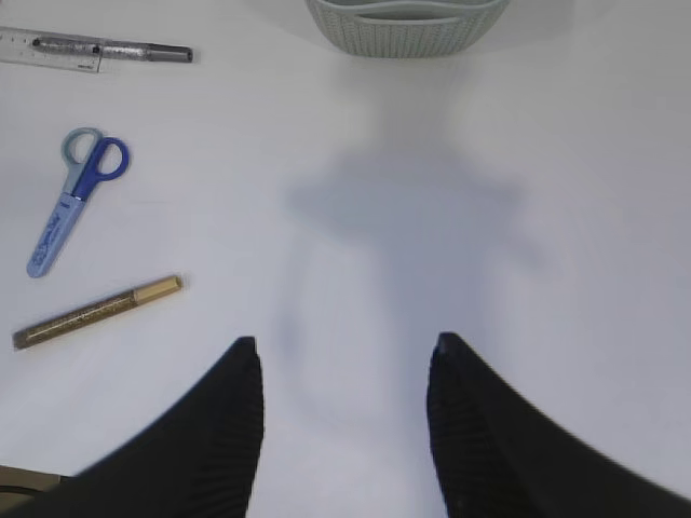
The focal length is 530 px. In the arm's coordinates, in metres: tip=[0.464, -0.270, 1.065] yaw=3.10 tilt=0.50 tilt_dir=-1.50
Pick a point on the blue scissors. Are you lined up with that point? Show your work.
Blue scissors: at (75, 199)
Going straight down, the gripper lands at: (356, 296)
Error right in the picture: about -0.217 m
Error up in the picture: about 0.076 m
Picture right, in the arm's axes = (cos(yaw), sin(yaw)) = (cos(3.10), sin(3.10)) = (-0.999, 0.042)
Picture up, in the arm's axes = (-sin(yaw), cos(yaw)) = (-0.042, -0.999)
Move = error right * picture right + error up * picture up = -0.217 * (-0.999, 0.042) + 0.076 * (-0.042, -0.999) = (0.214, -0.085) m
Goal = tip + move = (0.464, -0.270) + (0.214, -0.085) = (0.678, -0.355) m
Distance to move = sqrt(0.214^2 + (-0.085)^2) = 0.230 m
Lined up (within 0.02 m)? 0.230 >= 0.02, so no
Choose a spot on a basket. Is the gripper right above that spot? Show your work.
Basket: at (404, 27)
Going straight down, the gripper lands at: (356, 296)
Error right in the picture: about 0.034 m
Error up in the picture: about 0.181 m
Picture right, in the arm's axes = (cos(yaw), sin(yaw)) = (cos(3.10), sin(3.10)) = (-0.999, 0.042)
Picture up, in the arm's axes = (-sin(yaw), cos(yaw)) = (-0.042, -0.999)
Move = error right * picture right + error up * picture up = 0.034 * (-0.999, 0.042) + 0.181 * (-0.042, -0.999) = (-0.042, -0.179) m
Goal = tip + move = (0.464, -0.270) + (-0.042, -0.179) = (0.422, -0.449) m
Distance to move = sqrt((-0.042)^2 + (-0.179)^2) = 0.184 m
Lined up (within 0.02 m)? 0.184 >= 0.02, so no
